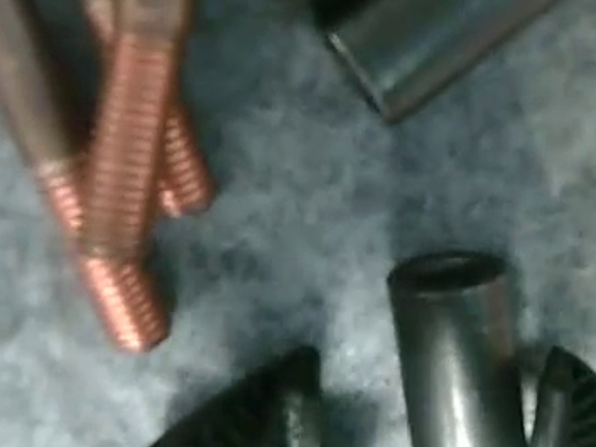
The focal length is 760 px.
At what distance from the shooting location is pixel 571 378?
110 millimetres

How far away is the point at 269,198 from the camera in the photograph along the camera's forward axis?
0.113 meters

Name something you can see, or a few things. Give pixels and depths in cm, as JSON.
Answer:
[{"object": "bolts", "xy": [125, 150], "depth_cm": 9.6}, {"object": "dark sleeve", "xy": [460, 373], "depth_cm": 10.7}]

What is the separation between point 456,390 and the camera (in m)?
0.108

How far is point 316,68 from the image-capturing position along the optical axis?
0.109 meters

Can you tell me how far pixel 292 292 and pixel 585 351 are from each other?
0.048m

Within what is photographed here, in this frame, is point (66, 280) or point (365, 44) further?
point (66, 280)

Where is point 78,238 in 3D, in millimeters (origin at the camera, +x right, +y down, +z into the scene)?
(-27, 2, 99)

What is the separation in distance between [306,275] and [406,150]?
24 millimetres

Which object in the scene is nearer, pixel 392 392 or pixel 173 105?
pixel 173 105

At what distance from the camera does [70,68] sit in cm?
10.7

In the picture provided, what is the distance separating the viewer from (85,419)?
0.120m

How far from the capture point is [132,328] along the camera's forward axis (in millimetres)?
110

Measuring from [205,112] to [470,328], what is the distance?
48mm

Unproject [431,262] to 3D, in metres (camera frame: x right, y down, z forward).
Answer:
(0.020, 0.006, 0.113)

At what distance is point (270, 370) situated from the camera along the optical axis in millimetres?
116
